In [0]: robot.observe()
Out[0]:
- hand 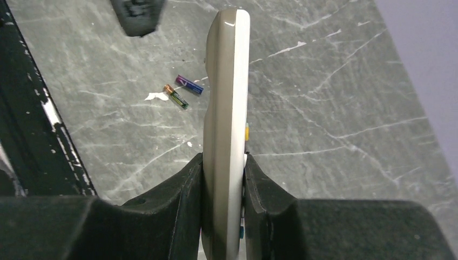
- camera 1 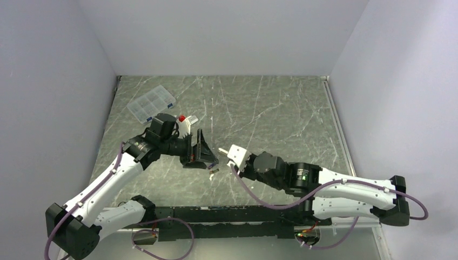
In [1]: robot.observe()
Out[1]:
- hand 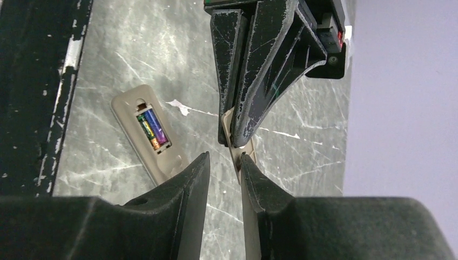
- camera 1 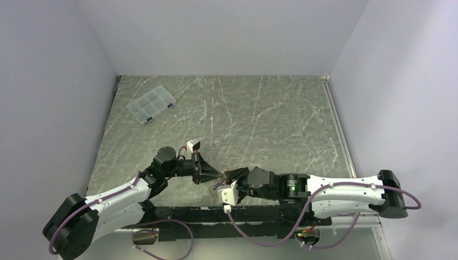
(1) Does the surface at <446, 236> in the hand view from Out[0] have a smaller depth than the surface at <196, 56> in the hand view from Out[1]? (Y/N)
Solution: N
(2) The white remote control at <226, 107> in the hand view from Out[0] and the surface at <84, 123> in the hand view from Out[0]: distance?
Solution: 0.271 m
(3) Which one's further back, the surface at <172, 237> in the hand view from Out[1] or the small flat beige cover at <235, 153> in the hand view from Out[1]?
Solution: the small flat beige cover at <235, 153> in the hand view from Out[1]
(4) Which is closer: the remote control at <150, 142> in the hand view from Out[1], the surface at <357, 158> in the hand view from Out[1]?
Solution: the remote control at <150, 142> in the hand view from Out[1]
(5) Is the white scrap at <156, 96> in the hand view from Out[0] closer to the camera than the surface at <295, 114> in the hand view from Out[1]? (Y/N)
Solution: Y
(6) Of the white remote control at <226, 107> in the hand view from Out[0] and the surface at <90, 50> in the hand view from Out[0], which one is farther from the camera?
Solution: the surface at <90, 50> in the hand view from Out[0]
